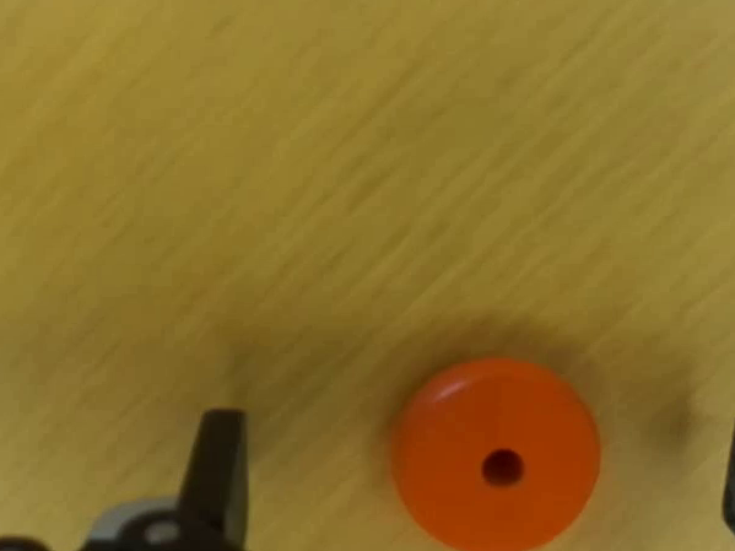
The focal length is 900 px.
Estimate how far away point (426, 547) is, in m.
0.177
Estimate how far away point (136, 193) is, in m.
0.154
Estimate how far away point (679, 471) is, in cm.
17.4
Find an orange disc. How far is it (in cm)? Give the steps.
Position in the image: (495, 435)
Edges: (393, 456), (599, 456)
Span in the image = 599 − 393 = 206 px
Real span ≈ 3.7 cm
Depth = focal length × real span ÷ span in the image = 900 × 3.7 ÷ 206 = 16.2 cm
